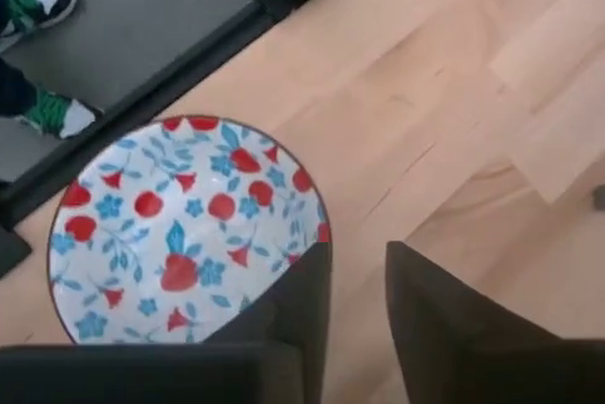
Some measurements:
<question>Tool tip moves 1.7 inches along its heading. Still short of the red-patterned bowl at (180, 230) afterwards? Yes or no?</question>
<answer>yes</answer>
<question>Sideways distance, fingertips to the red-patterned bowl at (180, 230) in inches? Digits only. Use signs: + is left.</question>
<answer>3.3</answer>
